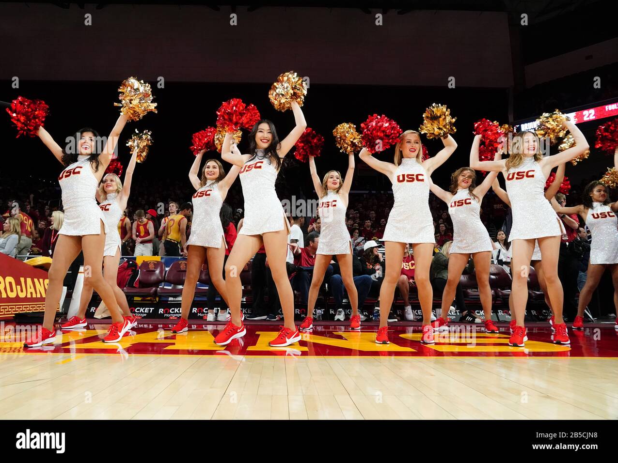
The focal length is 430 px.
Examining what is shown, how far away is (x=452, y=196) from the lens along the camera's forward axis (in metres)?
5.20

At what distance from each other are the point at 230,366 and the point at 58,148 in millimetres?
2624

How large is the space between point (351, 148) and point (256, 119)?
1373 mm

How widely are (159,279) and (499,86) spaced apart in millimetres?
13625

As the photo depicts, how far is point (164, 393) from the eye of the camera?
6.46ft

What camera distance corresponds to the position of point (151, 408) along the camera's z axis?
171 cm

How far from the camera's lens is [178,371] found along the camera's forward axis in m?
2.58

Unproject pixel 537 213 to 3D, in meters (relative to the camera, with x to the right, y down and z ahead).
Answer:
(2.13, -0.16, 4.00)

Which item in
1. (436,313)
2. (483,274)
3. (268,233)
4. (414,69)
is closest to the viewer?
(268,233)

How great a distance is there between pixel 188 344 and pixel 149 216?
20.8 feet

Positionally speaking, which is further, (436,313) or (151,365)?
(436,313)

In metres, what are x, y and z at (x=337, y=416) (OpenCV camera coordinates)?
(0.11, 0.70, 1.62)

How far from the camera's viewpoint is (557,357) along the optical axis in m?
3.32

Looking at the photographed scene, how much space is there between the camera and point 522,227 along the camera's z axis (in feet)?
13.4

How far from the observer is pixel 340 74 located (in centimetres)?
1465

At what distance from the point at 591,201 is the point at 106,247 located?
21.6 feet

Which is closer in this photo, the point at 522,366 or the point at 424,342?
the point at 522,366

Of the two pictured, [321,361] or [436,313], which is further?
[436,313]

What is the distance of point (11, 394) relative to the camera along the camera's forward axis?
6.40 feet

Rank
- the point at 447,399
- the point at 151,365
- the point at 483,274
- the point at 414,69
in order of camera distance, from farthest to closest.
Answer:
1. the point at 414,69
2. the point at 483,274
3. the point at 151,365
4. the point at 447,399

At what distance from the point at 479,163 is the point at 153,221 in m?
7.54

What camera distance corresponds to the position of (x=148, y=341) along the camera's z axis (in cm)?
409

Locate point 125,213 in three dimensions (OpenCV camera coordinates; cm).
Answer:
(-558, -55, 1296)
